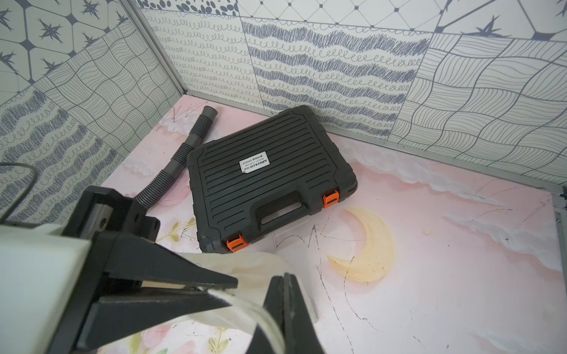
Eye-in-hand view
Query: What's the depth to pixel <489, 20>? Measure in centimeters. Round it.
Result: 31
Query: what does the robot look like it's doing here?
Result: probably reaching toward a tool case
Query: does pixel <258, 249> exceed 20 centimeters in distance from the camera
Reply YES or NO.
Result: YES.
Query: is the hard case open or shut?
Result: The case is shut.
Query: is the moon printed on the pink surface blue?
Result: no, it's yellow
